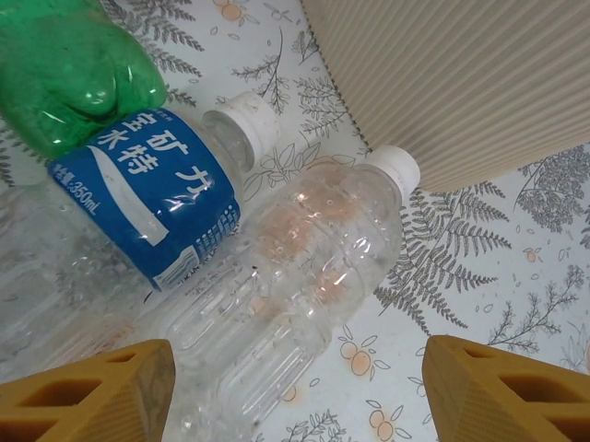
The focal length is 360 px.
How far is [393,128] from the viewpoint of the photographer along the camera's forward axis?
20.6cm

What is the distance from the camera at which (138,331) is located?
0.166m

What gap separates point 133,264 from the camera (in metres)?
0.124

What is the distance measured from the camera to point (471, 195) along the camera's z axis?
25.4 cm

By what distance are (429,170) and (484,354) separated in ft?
0.501

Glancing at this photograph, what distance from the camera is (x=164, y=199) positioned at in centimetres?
12.2

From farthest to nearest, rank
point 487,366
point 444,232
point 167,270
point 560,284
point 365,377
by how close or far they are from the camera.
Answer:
1. point 560,284
2. point 444,232
3. point 365,377
4. point 167,270
5. point 487,366

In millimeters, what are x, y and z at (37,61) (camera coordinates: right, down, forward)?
(-92, -58, 130)

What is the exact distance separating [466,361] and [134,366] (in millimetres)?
69

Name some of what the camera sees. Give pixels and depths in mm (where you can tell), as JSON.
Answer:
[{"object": "blue-labelled bottle", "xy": [157, 203], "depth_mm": 121}, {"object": "clear bottle", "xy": [304, 267]}, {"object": "green bottle", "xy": [74, 83], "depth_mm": 132}]

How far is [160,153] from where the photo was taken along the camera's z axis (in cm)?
12.5

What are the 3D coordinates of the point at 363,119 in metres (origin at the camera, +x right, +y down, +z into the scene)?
(0.045, -0.063, 0.223)

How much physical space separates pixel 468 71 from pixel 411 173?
5.2 cm

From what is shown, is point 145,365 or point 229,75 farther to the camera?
point 229,75

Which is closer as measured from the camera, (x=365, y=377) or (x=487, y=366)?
(x=487, y=366)

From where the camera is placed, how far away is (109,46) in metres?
0.140

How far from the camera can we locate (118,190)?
0.117 m

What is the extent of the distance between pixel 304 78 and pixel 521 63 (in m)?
0.129
